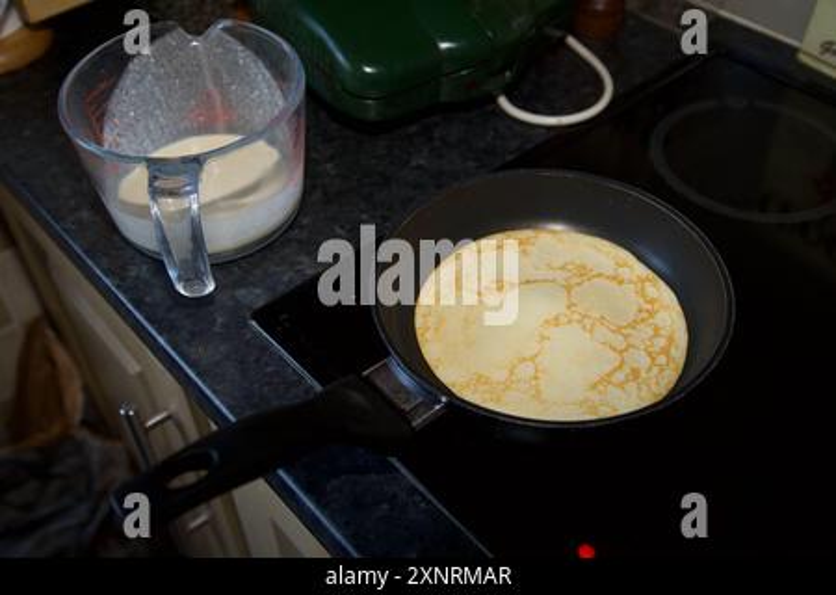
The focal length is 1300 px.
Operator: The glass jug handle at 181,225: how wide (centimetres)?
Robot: 3.0
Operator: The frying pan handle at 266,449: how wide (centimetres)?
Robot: 3.2
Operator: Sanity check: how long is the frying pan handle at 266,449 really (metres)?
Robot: 0.168
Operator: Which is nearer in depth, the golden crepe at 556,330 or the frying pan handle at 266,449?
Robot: frying pan handle
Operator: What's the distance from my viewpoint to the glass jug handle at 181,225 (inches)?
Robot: 33.9
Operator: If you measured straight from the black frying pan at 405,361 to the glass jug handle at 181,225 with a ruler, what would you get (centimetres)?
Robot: 17.7
